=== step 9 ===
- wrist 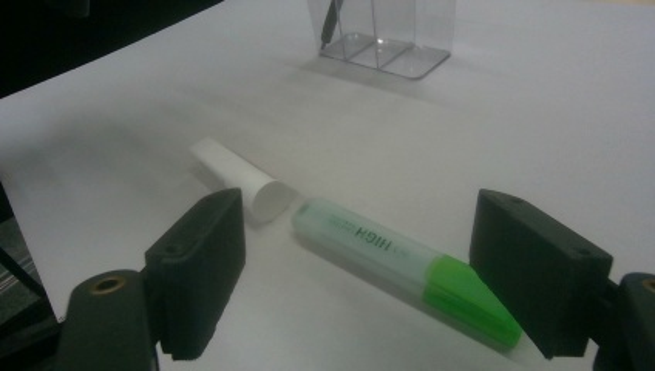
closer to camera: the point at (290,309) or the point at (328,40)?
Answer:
The point at (290,309)
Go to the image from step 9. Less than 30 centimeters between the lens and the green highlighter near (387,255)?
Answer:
Yes
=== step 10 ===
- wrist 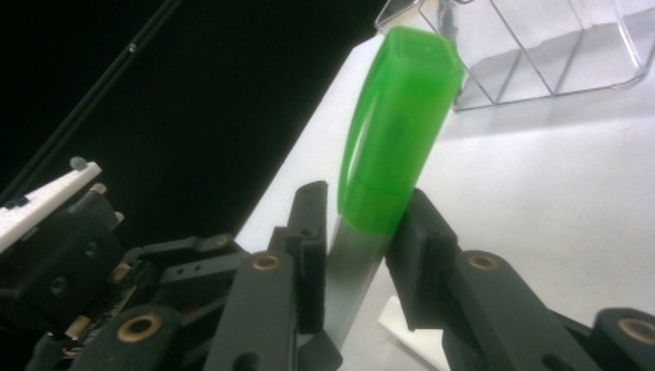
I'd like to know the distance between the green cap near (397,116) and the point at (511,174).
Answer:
17.8 centimeters
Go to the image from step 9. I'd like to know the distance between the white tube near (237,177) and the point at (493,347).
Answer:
16.2 centimeters
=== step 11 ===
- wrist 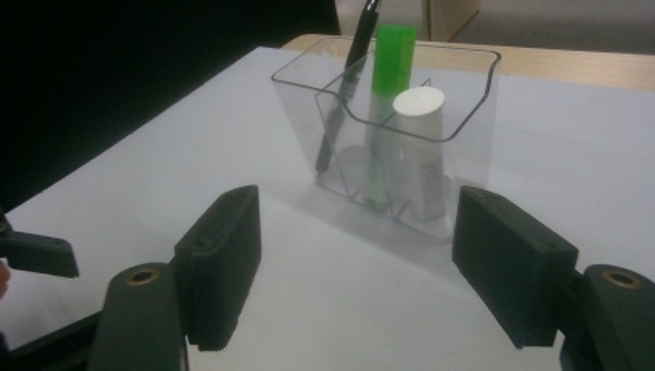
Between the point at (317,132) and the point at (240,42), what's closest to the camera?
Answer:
The point at (317,132)
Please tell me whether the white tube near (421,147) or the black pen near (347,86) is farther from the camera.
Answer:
The black pen
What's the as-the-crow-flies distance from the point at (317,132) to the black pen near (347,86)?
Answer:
3.7 centimeters
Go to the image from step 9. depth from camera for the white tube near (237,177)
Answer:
21.0 centimeters
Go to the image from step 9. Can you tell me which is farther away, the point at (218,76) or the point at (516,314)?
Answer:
The point at (218,76)
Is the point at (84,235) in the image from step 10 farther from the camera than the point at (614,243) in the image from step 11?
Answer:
No
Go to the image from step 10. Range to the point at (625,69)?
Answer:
18.5 centimeters
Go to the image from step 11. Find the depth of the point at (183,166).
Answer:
36.4 centimeters
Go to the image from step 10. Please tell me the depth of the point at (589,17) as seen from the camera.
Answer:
21.3 centimeters
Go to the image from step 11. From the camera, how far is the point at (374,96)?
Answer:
21.6 centimeters
